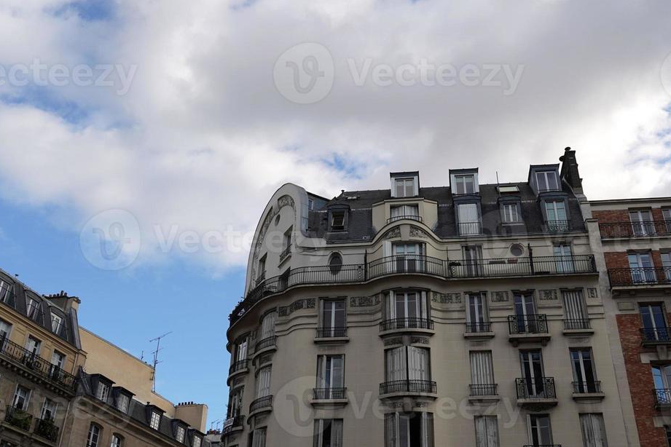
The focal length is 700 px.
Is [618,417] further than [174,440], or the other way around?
[174,440]

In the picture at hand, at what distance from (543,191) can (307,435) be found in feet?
61.1

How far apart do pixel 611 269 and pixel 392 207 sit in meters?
11.9

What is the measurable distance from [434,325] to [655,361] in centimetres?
1028

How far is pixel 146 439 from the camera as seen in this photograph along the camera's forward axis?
46.0 meters

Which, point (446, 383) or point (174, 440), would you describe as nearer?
point (446, 383)

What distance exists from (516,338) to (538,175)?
11.4 m

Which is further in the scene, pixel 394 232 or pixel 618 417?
pixel 394 232

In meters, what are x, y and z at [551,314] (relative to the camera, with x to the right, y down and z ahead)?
(10.52, 4.42, 33.59)

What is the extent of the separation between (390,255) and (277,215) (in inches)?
335

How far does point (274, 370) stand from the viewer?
34.4 meters

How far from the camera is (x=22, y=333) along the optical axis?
1535 inches

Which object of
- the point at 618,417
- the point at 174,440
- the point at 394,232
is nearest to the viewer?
the point at 618,417

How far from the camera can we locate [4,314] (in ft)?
125

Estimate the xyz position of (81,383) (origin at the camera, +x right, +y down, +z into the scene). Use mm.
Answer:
(-15325, 9672, 42137)

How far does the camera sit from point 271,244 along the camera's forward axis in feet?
133

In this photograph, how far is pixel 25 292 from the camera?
133 feet

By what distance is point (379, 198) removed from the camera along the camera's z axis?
4184cm

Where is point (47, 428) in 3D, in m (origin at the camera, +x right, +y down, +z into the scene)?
(-16.00, 11.43, 38.77)

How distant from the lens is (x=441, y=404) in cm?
3180

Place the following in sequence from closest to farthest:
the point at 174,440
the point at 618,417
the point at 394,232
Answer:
the point at 618,417
the point at 394,232
the point at 174,440

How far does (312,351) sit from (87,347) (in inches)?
802

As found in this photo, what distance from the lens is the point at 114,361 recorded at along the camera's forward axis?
49747 mm
